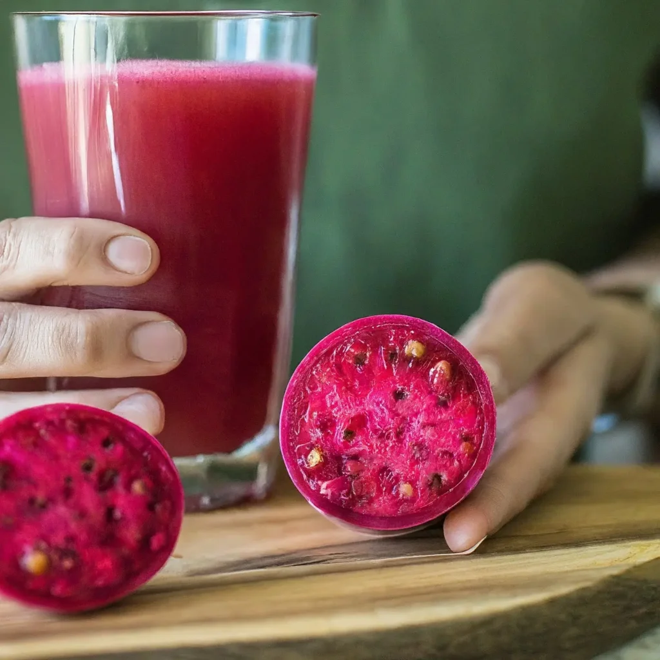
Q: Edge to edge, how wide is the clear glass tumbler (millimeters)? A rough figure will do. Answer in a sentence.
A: I'd put it at 67 mm.
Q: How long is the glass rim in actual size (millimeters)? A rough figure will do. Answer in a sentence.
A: I'd put the glass rim at 73 mm.
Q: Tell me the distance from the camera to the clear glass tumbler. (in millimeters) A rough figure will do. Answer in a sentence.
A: That's 276 mm.
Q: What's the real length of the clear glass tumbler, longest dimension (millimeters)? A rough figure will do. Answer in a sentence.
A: It's 123 mm long.
